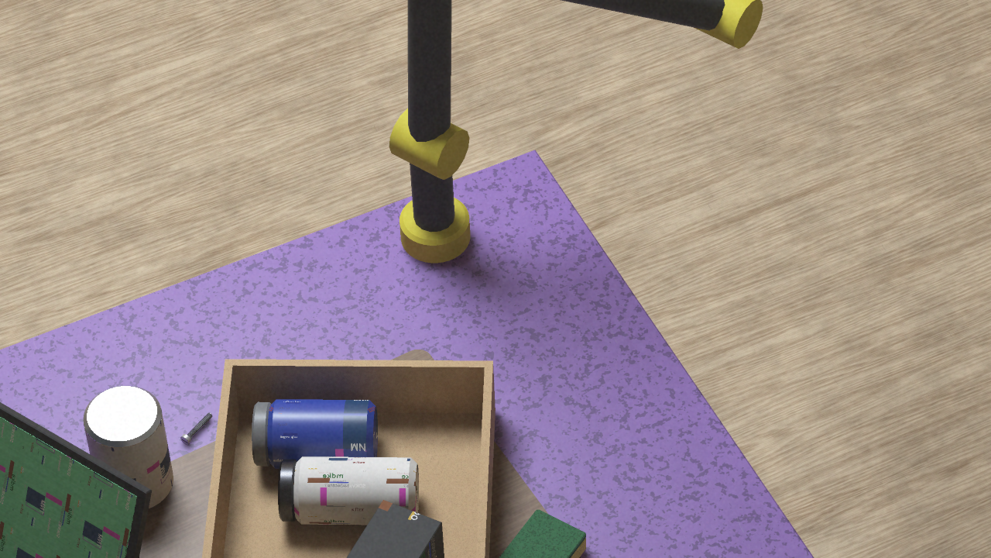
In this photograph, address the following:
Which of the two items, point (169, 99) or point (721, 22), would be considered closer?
point (721, 22)

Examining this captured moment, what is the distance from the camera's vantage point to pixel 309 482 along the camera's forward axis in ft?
9.392

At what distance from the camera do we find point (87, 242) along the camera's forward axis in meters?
4.054

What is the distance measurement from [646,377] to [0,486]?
64.9 centimetres

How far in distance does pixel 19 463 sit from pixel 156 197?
1.358 metres

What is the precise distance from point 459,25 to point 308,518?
1.550 m

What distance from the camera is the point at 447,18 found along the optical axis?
2906 millimetres

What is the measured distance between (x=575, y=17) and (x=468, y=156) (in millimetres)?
306

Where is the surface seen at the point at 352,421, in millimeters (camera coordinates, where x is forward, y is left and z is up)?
(2903, 136, -136)

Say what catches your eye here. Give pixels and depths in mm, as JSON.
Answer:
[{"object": "bolt", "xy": [195, 429], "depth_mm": 2980}, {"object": "jar", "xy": [313, 430], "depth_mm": 2902}]

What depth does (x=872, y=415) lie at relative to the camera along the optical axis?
382.5 centimetres

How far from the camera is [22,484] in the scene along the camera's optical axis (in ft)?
9.128

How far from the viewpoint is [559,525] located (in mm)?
2871

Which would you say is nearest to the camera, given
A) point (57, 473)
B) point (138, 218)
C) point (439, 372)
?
point (57, 473)

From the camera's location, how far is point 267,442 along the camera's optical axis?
2.910 m

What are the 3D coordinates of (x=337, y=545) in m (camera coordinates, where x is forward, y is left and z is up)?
(2.890, 0.150, -0.252)

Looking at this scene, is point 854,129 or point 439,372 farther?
point 854,129

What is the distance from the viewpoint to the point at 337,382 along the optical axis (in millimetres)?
2959
